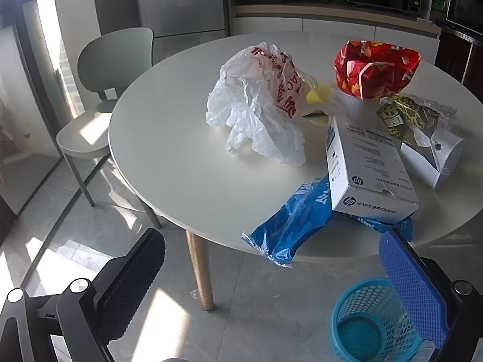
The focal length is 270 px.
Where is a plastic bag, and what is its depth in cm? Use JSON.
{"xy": [258, 92], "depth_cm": 24.8}
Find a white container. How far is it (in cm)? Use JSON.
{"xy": [369, 178], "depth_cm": 21.3}
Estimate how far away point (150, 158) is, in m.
0.31
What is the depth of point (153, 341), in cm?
70.0
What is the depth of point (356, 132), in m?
0.27
